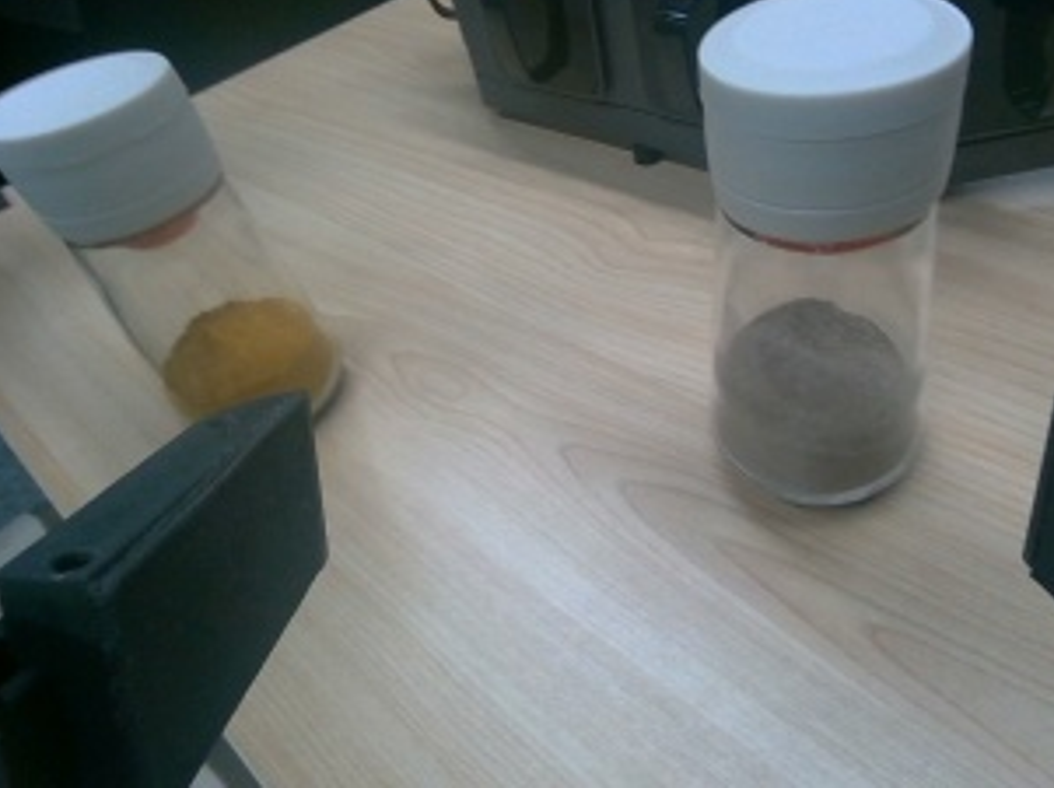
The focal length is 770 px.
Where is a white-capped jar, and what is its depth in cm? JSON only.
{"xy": [92, 138], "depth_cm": 20.0}
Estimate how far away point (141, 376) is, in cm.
33.9
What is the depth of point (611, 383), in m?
0.286
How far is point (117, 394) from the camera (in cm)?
33.2
